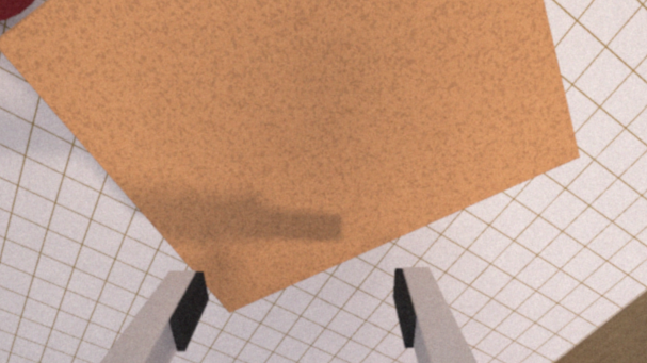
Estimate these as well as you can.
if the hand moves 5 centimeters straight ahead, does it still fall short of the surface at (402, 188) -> no
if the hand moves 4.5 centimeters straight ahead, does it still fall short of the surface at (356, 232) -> no
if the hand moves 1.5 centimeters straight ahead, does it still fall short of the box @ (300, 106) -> yes
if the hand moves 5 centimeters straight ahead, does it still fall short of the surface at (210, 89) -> no
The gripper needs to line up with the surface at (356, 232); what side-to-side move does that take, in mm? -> right 18 millimeters
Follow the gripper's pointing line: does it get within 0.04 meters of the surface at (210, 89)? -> no
